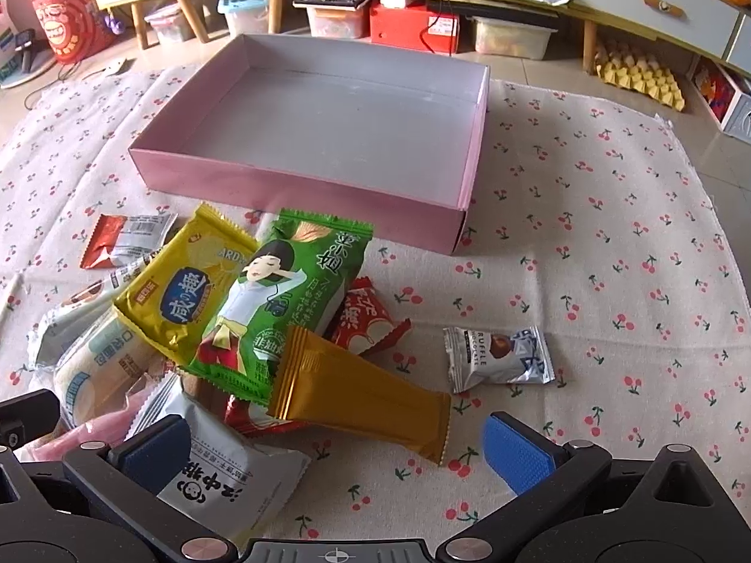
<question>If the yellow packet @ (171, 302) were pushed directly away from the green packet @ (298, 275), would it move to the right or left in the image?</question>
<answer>left</answer>
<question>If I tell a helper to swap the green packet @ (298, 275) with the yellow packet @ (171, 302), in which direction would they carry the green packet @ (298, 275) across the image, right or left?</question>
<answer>left</answer>
